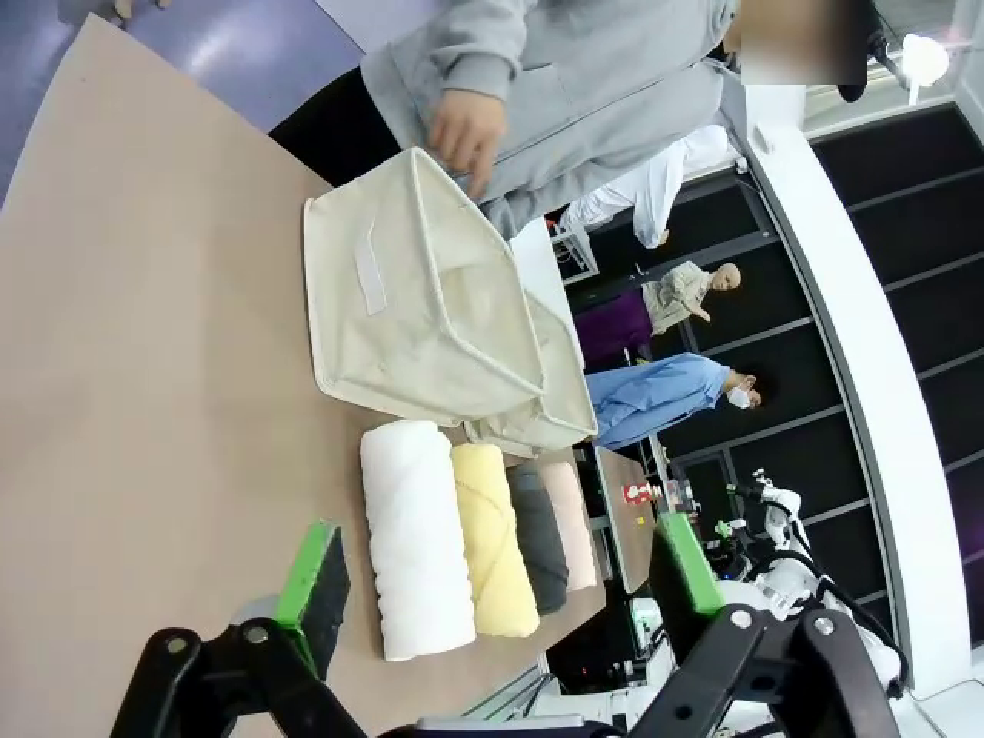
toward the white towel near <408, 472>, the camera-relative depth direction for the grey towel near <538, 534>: closer
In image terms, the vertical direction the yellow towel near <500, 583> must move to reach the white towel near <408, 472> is up.
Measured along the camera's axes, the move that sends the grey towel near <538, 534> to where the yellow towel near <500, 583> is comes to 0.054 metres left, 0.011 metres down and 0.154 metres back.
